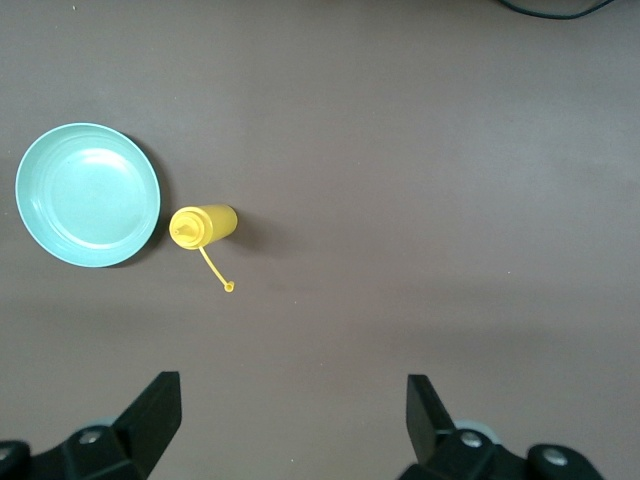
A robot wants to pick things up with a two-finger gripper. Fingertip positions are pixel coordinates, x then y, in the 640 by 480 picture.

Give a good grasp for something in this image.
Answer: [[163, 237], [230, 236]]

